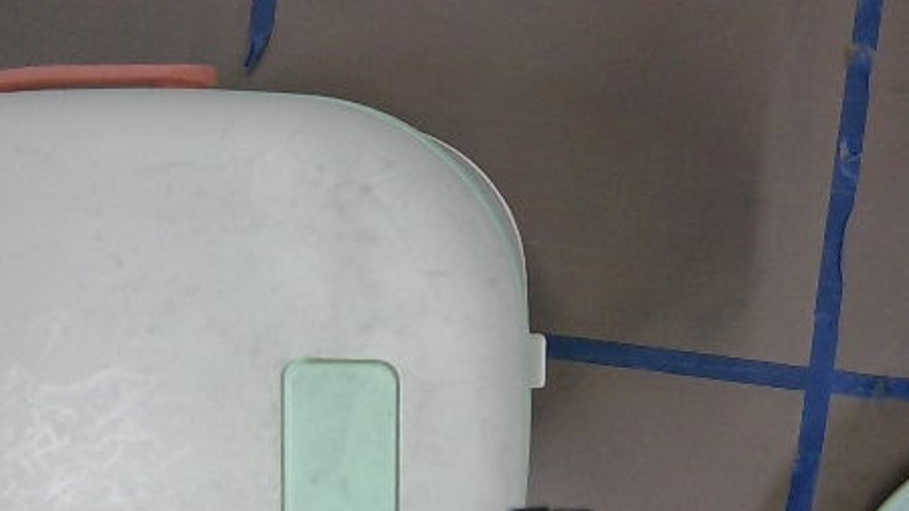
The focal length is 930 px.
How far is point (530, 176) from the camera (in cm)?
38.6
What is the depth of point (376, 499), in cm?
20.5
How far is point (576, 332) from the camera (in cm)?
38.9
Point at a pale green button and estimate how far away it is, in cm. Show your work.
Location: (340, 400)
Edges: (283, 460), (396, 460)
Size in the image = 396 - 283 = 113 px
True size ~ 2.5 cm
Depth = focal length * true size / size in the image = 930 * 2.5 / 113 = 20.6 cm
